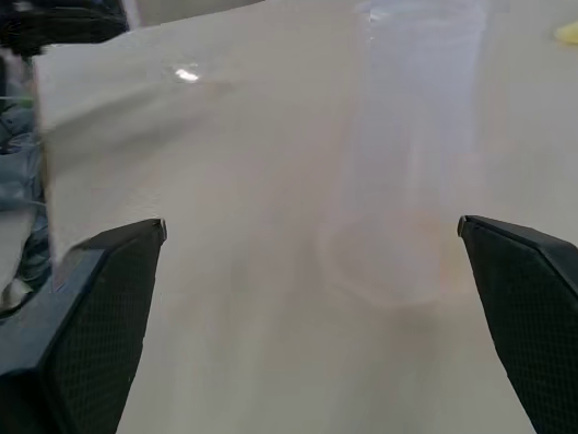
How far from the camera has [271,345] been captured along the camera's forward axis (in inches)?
8.12

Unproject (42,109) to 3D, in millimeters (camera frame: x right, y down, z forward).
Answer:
(-260, -113, 451)

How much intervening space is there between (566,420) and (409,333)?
0.141 meters

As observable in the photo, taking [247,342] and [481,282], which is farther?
[247,342]

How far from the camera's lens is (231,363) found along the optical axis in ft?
0.660

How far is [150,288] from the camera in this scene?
9.3 cm

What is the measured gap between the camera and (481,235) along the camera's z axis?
9.4 cm

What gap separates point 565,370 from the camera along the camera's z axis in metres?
0.065

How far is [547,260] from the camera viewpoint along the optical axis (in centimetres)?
7.0

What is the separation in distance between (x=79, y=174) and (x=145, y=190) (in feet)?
0.227

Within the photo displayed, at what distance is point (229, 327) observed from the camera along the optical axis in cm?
21.7

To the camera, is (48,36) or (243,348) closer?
(243,348)

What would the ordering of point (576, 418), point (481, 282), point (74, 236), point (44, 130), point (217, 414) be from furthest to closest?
point (44, 130) > point (74, 236) > point (217, 414) > point (481, 282) > point (576, 418)

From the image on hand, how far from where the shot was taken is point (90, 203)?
317mm

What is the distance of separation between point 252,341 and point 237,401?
0.030 metres

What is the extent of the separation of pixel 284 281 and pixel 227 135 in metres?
0.183

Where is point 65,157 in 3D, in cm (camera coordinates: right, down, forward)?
(-19.2, -5.1, 36.9)

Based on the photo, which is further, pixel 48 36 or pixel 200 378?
pixel 48 36

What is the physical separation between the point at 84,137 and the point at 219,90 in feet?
0.464

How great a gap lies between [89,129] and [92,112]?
0.131ft

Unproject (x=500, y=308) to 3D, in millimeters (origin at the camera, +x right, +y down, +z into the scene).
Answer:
(42, 18, 84)

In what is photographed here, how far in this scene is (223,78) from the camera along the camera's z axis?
475 mm

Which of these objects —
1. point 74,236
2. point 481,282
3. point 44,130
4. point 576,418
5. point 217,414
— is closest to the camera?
point 576,418
